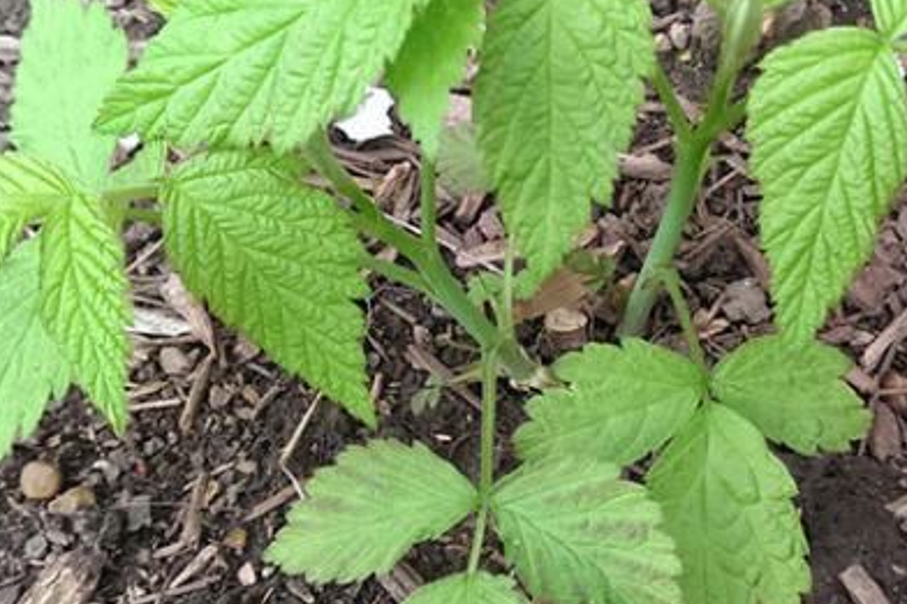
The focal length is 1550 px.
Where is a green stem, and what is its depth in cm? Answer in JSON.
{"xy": [487, 454], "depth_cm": 32.7}
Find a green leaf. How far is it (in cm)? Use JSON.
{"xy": [299, 15], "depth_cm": 26.9}
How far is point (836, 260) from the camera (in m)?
0.269
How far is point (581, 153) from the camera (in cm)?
27.2
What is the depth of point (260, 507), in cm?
38.7
